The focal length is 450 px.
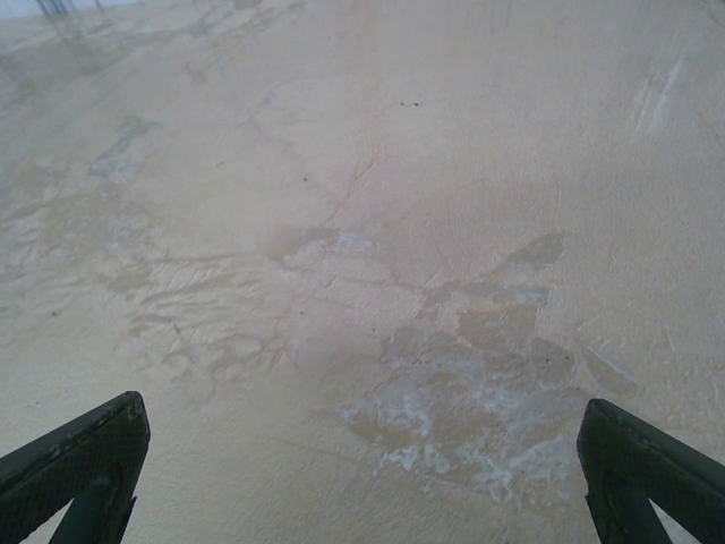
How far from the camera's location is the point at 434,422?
14.9 cm

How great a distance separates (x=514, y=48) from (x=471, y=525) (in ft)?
0.887

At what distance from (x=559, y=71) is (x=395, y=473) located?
24.0 centimetres

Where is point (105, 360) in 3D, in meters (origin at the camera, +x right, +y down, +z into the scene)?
(-0.102, 0.037, 0.178)

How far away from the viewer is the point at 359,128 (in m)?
0.249

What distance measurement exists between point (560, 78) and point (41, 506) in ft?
0.950

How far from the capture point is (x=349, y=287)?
0.186 m

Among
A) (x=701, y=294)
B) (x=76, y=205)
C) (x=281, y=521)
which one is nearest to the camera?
(x=281, y=521)

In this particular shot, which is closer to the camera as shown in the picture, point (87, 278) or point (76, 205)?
point (87, 278)

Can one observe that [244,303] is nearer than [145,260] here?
Yes

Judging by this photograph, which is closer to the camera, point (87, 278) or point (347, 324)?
point (347, 324)

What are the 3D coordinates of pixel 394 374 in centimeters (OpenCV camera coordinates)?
(1.3, 3.8, 16.0)

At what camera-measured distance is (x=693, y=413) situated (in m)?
0.141

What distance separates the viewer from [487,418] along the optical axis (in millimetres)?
147

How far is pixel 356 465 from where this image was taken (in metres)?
0.144

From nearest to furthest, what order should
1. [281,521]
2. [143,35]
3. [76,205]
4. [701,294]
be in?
[281,521] < [701,294] < [76,205] < [143,35]

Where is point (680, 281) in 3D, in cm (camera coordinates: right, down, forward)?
(12.3, 0.5, 16.9)

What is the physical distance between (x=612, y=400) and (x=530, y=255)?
0.208ft

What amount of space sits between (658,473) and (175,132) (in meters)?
0.278

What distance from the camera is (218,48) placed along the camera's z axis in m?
0.326

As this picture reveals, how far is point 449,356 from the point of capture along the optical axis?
16.2 cm

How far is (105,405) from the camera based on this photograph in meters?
0.085

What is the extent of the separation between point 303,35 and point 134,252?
206mm
